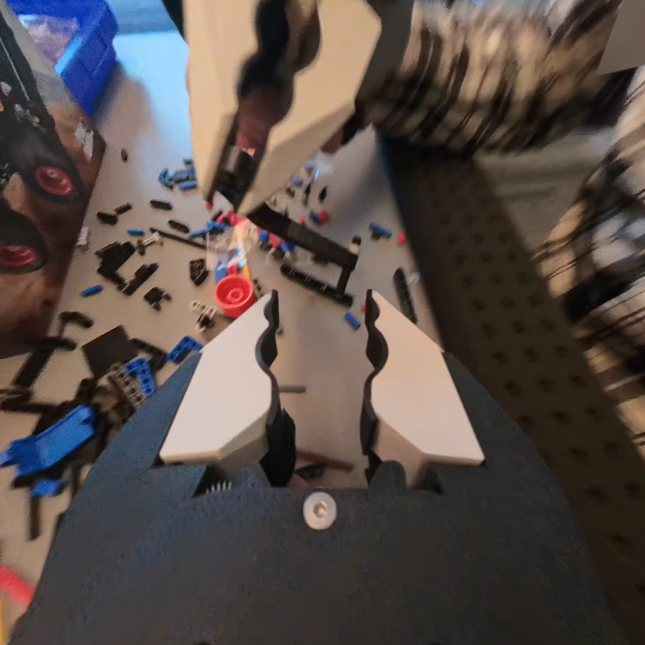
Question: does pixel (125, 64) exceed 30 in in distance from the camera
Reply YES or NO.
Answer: NO

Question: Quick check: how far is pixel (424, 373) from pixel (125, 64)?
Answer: 23.6 in

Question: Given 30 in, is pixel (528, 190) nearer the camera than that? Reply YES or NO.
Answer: NO

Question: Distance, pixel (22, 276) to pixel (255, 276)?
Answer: 6.7 in

